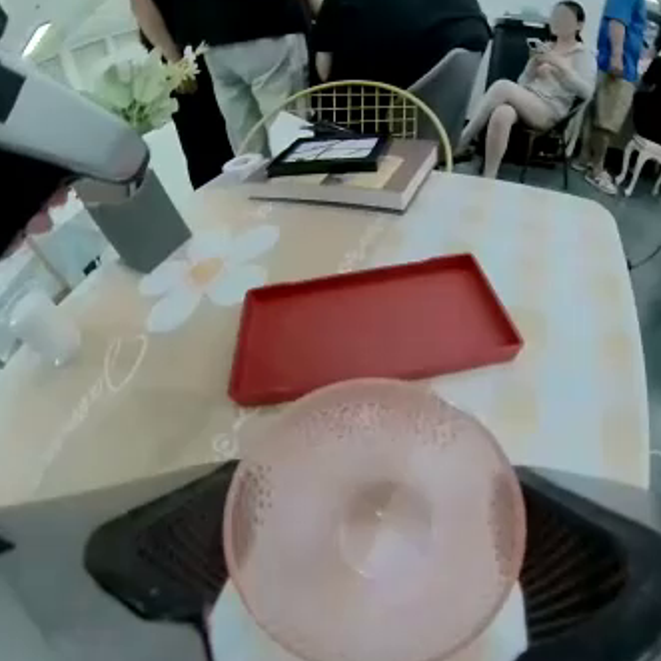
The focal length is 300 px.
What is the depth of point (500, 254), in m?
0.272
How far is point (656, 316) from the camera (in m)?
1.004
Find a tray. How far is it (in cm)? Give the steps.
Location: (372, 326)
Edges: (235, 351), (504, 304)
Span in the image = √((504 - 235)² + (351 - 304)²) = 273 px
Physical span ≈ 20.5 cm
Depth = focal length × physical span / span in the image = 300 × 20.5 / 273 = 22.5 cm
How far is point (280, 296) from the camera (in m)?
0.249
